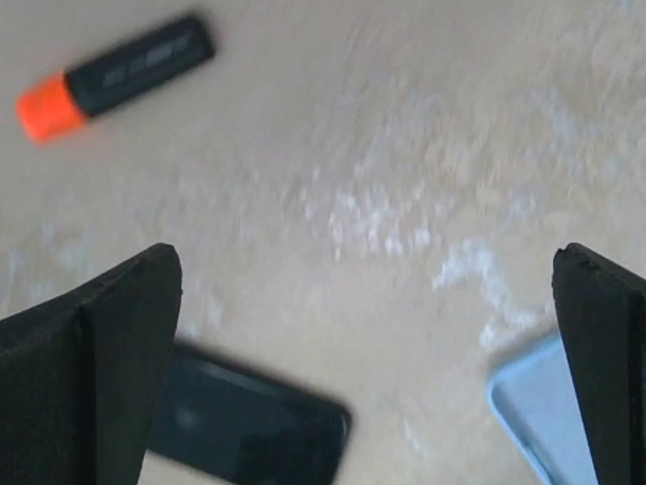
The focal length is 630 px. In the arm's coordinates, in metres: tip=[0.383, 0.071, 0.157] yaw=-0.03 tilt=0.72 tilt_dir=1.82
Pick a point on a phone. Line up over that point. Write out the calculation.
Phone: at (247, 429)
Going straight down, the gripper lands at: (446, 162)
Offset right in the image ≈ -0.102 m
Offset up in the image ≈ -0.147 m
Image right, in the arm's axes = (cos(yaw), sin(yaw)) = (cos(-0.03), sin(-0.03)) = (1.000, -0.030)
Image up, in the arm's axes = (-sin(yaw), cos(yaw)) = (0.030, 1.000)
Move = offset right × image right + offset up × image up = -0.102 × (1.000, -0.030) + (-0.147) × (0.030, 1.000) = (-0.106, -0.144) m
Goal = tip + move = (0.383, 0.071) + (-0.106, -0.144) = (0.277, -0.073) m
Length of the move = √((-0.106)² + (-0.144)²) = 0.179 m
Lined up to begin with (within 0.02 m)? 0.179 ≥ 0.02, so no
